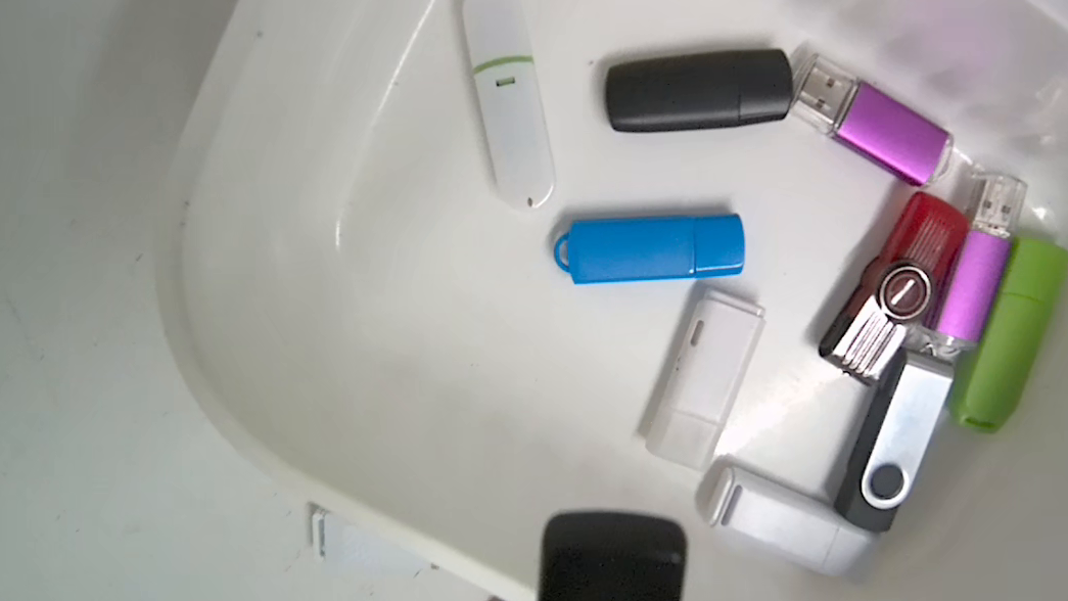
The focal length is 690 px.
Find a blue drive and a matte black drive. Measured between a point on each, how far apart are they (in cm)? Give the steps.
Blue drive: at (652, 246), depth ≈ 19.8 cm
Matte black drive: at (695, 91), depth ≈ 19.1 cm
Offset across the image ≈ 4.2 cm
Depth offset = 19.8 − 19.1 = 0.7 cm
Total distance = √(offset across the image² + depth offset²) = √(4.2² + 0.7²) = 4.3 cm
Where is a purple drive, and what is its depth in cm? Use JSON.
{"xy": [892, 133], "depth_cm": 20.0}
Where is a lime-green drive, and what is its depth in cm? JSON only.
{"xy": [1010, 340], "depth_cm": 21.2}
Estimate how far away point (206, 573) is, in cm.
22.0
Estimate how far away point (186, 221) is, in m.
0.134
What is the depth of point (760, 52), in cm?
19.3
